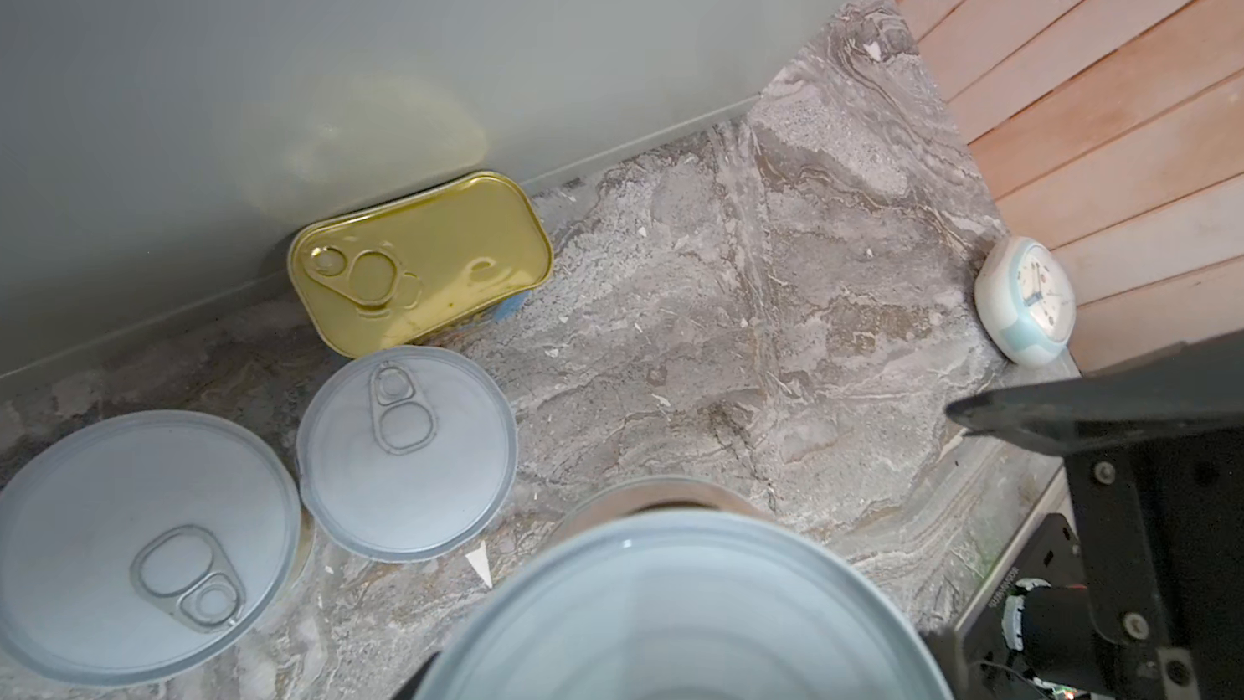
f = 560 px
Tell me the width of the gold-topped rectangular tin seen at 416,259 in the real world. Something like 0.06 meters.
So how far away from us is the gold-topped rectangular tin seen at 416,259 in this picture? 0.24 meters.
